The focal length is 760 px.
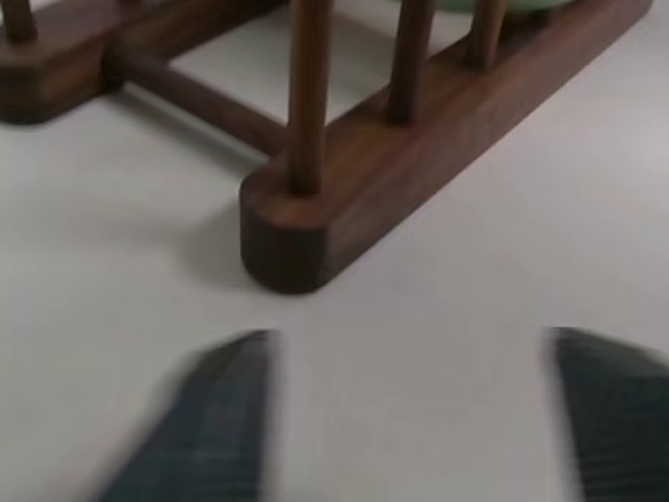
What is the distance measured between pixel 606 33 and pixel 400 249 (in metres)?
0.127

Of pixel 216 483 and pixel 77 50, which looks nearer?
pixel 216 483

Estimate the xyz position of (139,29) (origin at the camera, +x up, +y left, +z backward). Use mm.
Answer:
(65, 57, -227)

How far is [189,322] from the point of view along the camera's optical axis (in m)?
0.165

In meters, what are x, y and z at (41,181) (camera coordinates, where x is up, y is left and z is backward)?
(0.018, 0.075, -0.195)

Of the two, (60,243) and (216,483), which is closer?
(216,483)

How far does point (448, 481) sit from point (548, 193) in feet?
0.324

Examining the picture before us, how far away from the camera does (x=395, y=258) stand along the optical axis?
0.184m

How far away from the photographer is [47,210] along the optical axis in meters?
0.187

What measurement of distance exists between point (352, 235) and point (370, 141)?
0.026m

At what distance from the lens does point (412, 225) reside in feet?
0.634

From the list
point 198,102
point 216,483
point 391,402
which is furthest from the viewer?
point 198,102

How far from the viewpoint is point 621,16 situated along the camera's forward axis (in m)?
0.265

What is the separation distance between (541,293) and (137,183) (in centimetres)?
10.5

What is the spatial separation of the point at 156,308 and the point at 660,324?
4.48 inches

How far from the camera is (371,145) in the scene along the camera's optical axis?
0.184 m

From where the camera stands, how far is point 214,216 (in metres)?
0.191

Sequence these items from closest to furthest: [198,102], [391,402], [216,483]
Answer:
[216,483]
[391,402]
[198,102]

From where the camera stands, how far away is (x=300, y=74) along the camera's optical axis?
150 mm

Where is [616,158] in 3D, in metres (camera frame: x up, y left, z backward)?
(0.027, -0.081, -0.219)

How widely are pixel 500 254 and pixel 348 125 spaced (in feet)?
0.161

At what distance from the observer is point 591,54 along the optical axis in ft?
0.837
